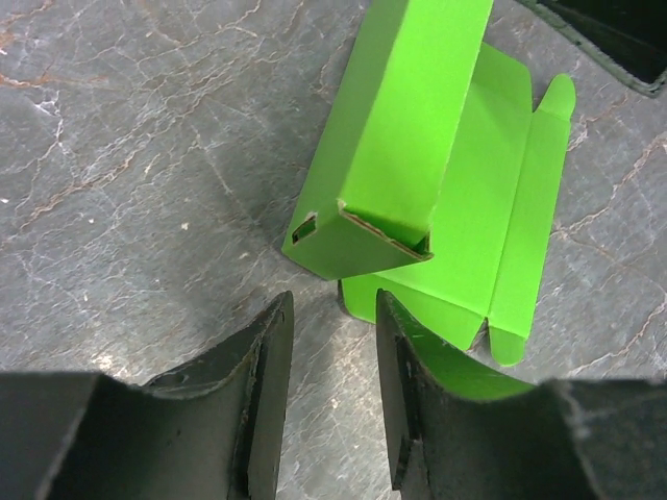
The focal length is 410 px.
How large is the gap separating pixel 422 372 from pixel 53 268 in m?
0.142

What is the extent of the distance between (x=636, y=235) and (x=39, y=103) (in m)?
0.301

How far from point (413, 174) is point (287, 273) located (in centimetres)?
8.8

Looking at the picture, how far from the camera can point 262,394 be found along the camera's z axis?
0.089 meters

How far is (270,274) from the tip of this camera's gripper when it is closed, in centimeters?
3.6

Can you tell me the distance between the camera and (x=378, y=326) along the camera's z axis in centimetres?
14.4

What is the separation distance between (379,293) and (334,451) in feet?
0.233

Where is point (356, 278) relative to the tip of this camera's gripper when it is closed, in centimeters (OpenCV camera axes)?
(1.0, -0.7, 3.0)

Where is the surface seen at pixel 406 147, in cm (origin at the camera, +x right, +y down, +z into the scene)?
(1.7, -2.6, 10.1)

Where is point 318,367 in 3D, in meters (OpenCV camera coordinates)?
(-0.009, 0.049, 0.172)

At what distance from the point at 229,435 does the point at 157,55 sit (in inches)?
6.46

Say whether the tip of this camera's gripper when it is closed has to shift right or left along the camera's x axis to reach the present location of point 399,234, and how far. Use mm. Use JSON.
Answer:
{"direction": "right", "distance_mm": 17}

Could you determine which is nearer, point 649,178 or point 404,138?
point 404,138

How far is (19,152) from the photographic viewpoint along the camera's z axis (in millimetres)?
151

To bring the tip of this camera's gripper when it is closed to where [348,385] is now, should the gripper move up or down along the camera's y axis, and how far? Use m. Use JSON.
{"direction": "down", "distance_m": 0.038}

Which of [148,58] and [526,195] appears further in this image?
[526,195]

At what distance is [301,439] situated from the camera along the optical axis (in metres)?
0.167

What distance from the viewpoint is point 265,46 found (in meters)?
0.184

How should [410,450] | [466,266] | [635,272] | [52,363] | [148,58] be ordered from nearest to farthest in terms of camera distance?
[410,450] → [52,363] → [148,58] → [466,266] → [635,272]

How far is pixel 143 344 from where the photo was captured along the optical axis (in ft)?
0.507

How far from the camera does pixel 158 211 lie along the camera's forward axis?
0.162m

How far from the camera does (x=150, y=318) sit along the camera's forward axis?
156 mm

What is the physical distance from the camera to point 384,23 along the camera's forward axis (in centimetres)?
13.0

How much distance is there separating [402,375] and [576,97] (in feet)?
0.727

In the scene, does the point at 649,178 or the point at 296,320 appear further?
the point at 649,178

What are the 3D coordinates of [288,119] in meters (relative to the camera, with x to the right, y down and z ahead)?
(-0.023, -0.059, 0.182)

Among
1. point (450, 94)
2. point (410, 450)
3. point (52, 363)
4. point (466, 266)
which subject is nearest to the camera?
point (410, 450)
